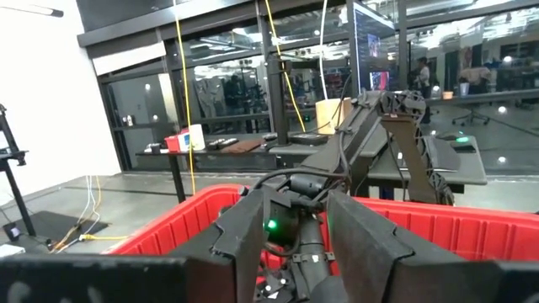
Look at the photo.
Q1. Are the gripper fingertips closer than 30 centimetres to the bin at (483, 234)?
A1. nope

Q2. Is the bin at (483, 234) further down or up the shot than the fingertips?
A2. down

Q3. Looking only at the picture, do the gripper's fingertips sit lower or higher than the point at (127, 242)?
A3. higher

